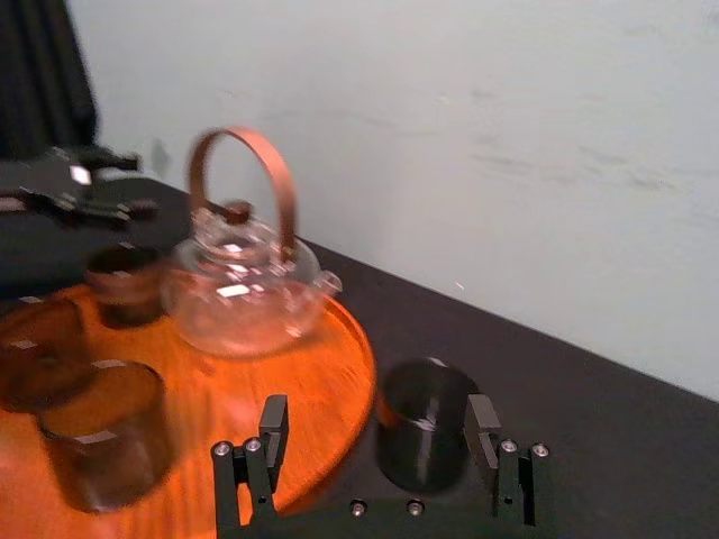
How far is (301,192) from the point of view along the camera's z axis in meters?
0.641

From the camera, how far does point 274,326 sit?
367 millimetres

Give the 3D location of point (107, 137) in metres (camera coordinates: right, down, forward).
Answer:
(-0.576, -0.314, 0.992)

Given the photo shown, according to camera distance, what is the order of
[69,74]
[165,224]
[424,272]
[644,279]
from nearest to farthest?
[644,279] < [424,272] < [165,224] < [69,74]

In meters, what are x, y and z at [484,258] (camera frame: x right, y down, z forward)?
(0.135, -0.019, 0.487)

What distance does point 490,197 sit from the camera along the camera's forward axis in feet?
1.510

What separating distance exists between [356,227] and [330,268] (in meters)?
0.067

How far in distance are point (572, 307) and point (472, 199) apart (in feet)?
0.493

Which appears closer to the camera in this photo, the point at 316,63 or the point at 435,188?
the point at 435,188

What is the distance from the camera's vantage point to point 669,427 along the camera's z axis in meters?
0.353

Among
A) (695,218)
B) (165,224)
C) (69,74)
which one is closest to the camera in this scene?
(695,218)

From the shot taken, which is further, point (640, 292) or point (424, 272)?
point (424, 272)

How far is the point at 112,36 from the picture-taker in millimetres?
841

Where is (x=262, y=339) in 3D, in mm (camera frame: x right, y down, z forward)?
(-83, 53, 369)

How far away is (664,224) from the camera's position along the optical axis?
0.371 meters

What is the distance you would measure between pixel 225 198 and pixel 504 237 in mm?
502

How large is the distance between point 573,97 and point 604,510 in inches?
12.81

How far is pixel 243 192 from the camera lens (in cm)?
72.9

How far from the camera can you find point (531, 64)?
0.396 m

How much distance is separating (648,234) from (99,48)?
3.356 ft

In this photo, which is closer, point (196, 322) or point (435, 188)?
point (196, 322)

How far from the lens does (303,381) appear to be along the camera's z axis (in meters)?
0.374

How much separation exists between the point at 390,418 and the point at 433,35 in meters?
0.375
